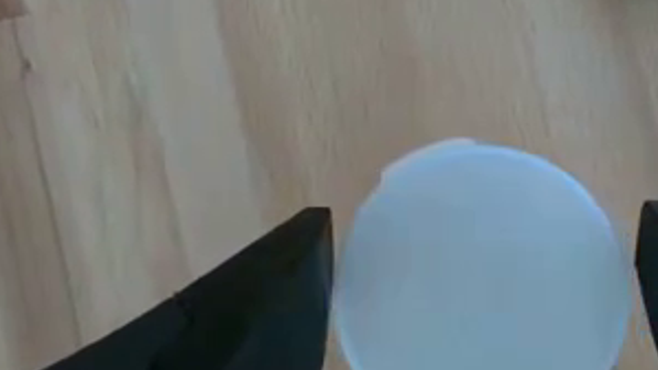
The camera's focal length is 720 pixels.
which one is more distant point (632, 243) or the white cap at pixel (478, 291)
point (632, 243)

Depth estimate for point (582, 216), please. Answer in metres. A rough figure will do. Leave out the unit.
0.09

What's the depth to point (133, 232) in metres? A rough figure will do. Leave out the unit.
0.33

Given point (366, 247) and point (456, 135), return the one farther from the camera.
point (456, 135)

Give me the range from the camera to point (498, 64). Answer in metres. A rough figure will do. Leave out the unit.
0.17

